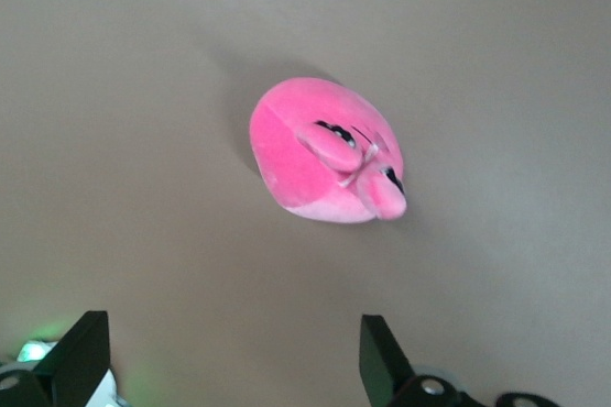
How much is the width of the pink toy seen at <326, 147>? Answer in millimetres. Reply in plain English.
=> The pink toy seen at <326, 147> is approximately 156 mm in width.
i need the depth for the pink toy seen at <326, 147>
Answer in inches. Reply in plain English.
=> In this image, the depth of the pink toy seen at <326, 147> is roughly 14.2 in.
